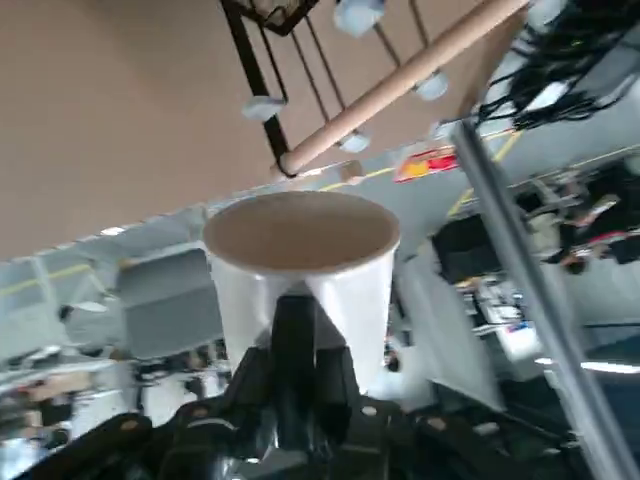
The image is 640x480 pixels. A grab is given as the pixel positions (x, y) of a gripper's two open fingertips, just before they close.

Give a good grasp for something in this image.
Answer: [[234, 92], [273, 47]]

